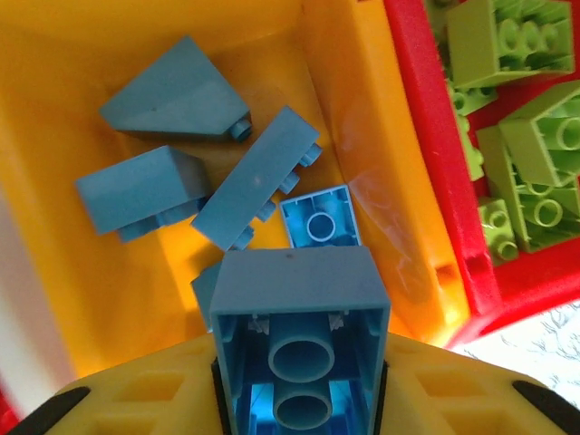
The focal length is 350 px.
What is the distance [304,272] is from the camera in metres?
0.071

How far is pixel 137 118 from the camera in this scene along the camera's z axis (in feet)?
0.457

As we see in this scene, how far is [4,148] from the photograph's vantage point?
95 millimetres

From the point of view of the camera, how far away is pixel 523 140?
0.145 m

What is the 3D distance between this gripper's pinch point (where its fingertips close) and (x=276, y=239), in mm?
90

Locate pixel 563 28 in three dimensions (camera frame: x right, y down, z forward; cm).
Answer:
(12.1, -8.5, 15.7)

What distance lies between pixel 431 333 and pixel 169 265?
0.123m

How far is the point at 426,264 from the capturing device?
0.110 meters

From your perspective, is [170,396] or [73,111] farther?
[73,111]

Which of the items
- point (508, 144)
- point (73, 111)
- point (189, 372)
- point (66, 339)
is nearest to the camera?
point (189, 372)

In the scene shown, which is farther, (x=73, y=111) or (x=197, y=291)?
(x=197, y=291)

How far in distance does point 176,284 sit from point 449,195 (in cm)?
13.4

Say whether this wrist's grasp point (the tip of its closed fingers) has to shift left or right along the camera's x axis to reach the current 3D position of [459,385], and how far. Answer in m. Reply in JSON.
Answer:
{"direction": "right", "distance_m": 0.030}

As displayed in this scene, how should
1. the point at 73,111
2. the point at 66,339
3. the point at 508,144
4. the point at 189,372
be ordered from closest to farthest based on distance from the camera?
1. the point at 189,372
2. the point at 66,339
3. the point at 73,111
4. the point at 508,144

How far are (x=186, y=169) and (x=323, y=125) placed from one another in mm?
78

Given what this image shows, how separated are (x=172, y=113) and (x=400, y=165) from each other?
0.299 ft

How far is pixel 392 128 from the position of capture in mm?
105

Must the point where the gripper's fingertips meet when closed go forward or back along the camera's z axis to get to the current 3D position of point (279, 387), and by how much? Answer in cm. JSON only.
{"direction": "back", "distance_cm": 1.7}

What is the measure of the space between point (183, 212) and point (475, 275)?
0.325 feet

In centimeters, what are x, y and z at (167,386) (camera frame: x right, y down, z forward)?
(-2.5, 3.3, 6.9)

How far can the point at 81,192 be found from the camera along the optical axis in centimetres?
11.1

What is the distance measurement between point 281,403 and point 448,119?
3.53 inches

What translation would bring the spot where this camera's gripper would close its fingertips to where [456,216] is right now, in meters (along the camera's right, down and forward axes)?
(0.048, -0.035, 0.013)

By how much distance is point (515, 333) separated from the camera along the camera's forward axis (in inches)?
7.83

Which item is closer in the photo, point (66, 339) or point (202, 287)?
point (66, 339)

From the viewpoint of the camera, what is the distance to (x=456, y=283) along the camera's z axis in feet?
0.362

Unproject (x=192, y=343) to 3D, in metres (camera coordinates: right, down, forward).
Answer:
(-0.023, 0.029, 0.082)
